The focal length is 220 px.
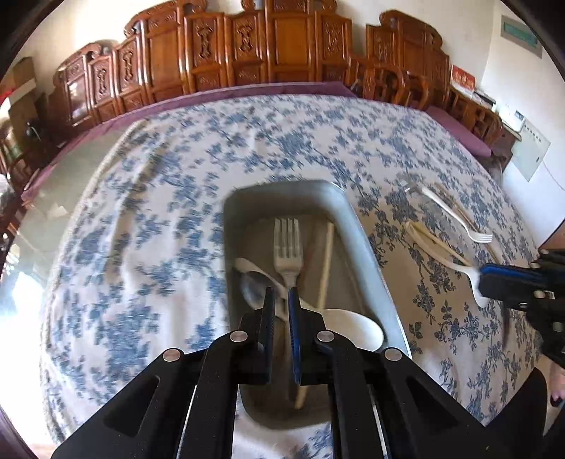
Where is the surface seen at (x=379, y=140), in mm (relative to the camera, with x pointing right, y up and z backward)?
(204, 209, -389)

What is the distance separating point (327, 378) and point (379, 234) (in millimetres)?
217

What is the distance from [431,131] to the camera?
1.544 feet

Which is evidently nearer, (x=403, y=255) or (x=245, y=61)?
(x=403, y=255)

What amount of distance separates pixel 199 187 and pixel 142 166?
6.24 inches

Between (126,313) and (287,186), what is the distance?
8.89 inches

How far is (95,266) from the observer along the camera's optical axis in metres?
0.213

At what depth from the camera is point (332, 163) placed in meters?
0.327

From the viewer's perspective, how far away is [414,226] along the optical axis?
0.256 metres

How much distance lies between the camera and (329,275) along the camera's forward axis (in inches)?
8.57

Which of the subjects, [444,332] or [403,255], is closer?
[444,332]

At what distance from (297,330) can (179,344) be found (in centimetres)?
14.7

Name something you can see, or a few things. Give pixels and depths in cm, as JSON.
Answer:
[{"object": "grey metal tray", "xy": [356, 226], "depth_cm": 19.1}, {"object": "white plastic fork", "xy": [287, 247], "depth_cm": 22.0}]

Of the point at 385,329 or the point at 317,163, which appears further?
the point at 317,163

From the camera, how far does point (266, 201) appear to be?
0.754 feet

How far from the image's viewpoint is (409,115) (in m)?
0.517

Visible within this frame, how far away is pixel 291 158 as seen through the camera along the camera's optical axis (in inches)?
12.98

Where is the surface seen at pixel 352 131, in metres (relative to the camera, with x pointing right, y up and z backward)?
(0.148, 0.229, -0.402)
